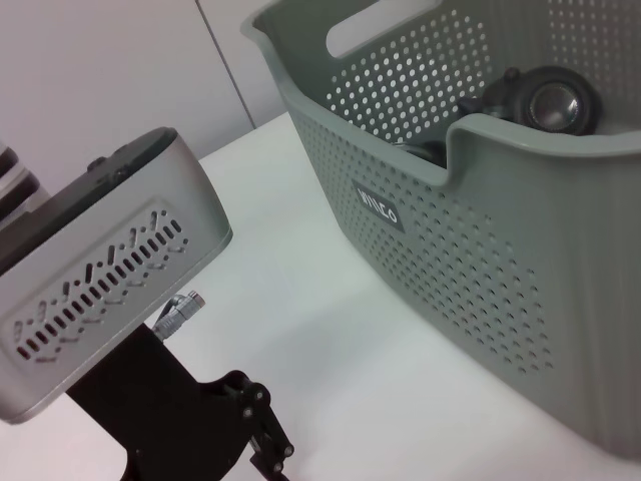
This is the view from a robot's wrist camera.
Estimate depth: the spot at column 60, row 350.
203 millimeters
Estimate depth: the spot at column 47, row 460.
440 millimeters
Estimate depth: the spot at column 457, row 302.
337 millimeters
